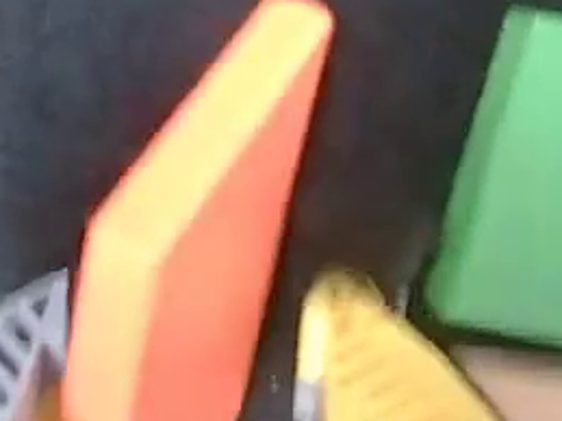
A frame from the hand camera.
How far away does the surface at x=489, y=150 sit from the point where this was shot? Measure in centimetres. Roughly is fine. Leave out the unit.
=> 11
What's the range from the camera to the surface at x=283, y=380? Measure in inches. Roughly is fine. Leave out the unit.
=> 5
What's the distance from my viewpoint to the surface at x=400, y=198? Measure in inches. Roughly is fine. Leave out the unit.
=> 5
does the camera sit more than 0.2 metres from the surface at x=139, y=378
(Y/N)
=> N.
